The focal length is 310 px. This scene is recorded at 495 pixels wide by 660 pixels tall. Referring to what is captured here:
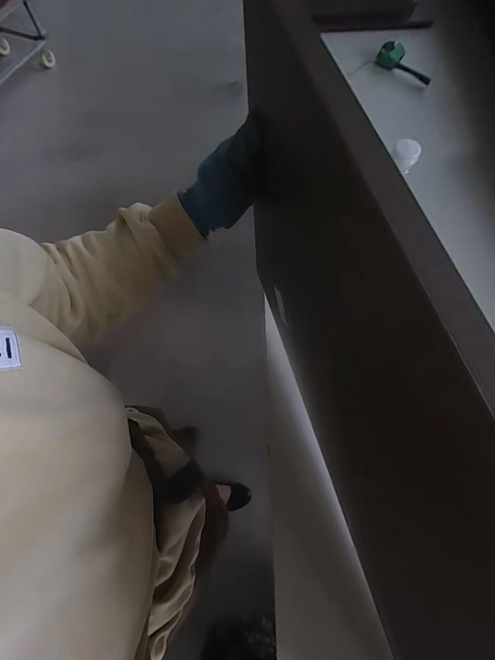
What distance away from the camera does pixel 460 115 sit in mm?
914

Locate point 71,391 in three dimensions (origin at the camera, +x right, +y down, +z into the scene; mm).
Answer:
(-128, 45, 228)

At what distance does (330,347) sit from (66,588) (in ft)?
1.988

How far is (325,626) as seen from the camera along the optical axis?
51.3 cm

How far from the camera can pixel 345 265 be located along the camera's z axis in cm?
59.2

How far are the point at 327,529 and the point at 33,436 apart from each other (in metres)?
0.602

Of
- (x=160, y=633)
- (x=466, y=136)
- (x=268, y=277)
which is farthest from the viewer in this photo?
(x=466, y=136)

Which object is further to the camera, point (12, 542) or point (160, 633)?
point (160, 633)

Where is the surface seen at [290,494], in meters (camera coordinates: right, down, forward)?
(0.090, 0.345, 0.657)

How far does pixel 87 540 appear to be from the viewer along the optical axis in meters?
0.194

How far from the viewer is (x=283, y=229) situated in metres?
0.510

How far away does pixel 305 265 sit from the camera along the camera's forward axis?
0.586m

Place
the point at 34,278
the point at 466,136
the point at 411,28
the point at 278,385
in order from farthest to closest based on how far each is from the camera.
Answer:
the point at 411,28, the point at 466,136, the point at 278,385, the point at 34,278

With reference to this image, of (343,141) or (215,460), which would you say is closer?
(343,141)

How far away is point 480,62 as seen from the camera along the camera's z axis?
915mm

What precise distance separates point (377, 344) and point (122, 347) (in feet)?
2.794

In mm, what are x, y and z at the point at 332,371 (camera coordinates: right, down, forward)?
(193, 94, 712)

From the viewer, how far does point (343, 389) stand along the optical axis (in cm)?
71.3

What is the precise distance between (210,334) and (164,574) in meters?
0.840

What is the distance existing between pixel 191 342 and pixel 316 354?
0.565 m

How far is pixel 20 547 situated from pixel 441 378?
2.302 ft

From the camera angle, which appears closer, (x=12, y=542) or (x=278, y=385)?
(x=12, y=542)

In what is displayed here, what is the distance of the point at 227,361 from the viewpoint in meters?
1.171
